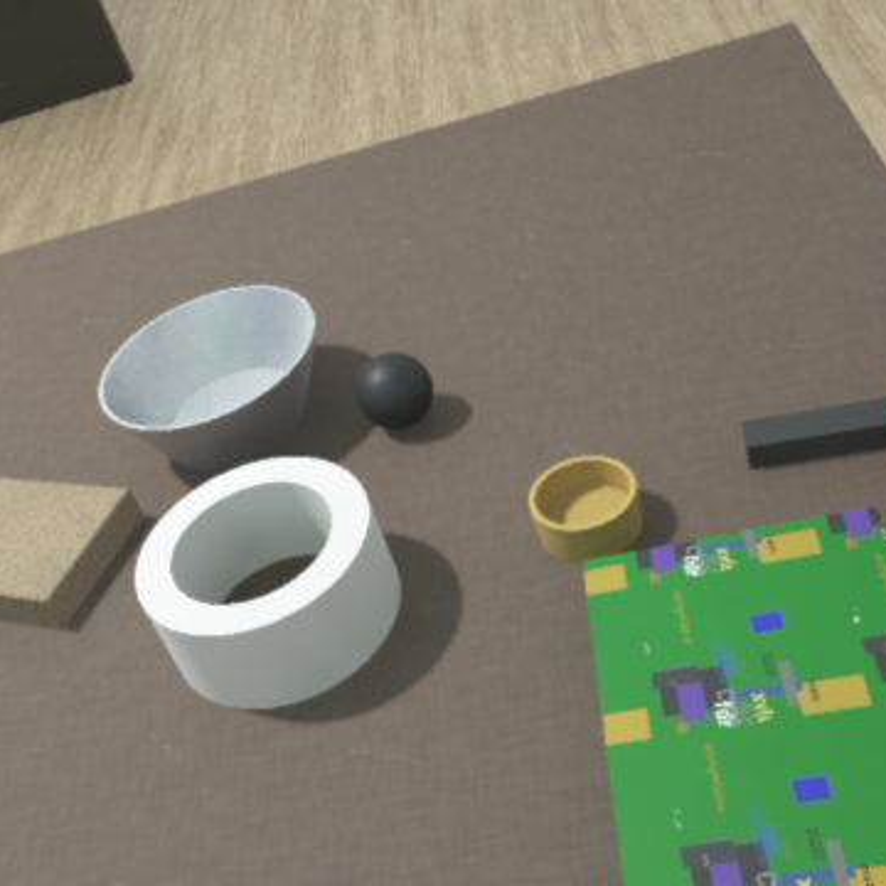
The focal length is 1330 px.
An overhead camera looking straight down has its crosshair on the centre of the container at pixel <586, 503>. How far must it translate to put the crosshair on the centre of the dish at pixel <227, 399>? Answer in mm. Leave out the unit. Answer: 232
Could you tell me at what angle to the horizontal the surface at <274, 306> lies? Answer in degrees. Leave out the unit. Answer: 68
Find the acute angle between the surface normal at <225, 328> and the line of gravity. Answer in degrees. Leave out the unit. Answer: 66
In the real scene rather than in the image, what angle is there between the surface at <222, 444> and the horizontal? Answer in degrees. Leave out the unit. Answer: 65
